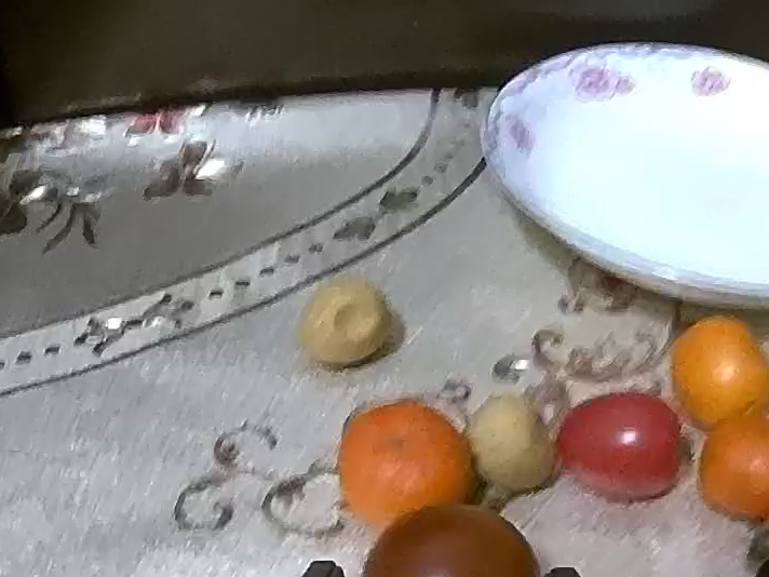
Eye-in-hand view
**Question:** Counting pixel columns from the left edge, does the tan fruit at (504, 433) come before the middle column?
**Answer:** No.

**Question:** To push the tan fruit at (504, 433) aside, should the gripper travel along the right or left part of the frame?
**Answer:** Right.

